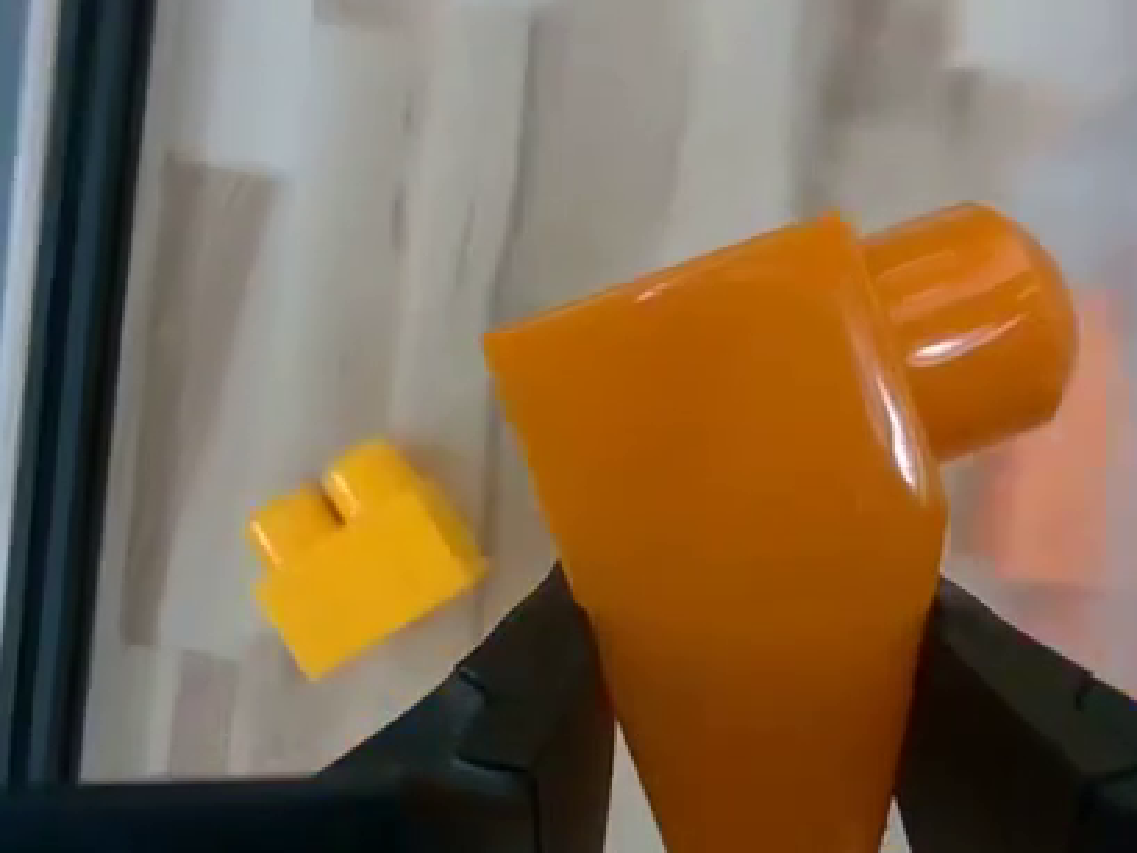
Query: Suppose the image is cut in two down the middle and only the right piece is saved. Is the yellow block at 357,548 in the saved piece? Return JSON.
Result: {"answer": "no"}
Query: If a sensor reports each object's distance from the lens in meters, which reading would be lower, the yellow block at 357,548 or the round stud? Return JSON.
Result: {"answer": "the round stud"}
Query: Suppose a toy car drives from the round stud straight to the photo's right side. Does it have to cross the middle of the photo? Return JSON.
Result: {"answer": "no"}
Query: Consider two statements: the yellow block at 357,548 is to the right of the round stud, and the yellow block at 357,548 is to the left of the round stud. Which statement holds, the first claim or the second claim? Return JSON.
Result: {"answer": "the second claim"}
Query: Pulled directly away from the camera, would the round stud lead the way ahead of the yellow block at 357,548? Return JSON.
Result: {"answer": "no"}
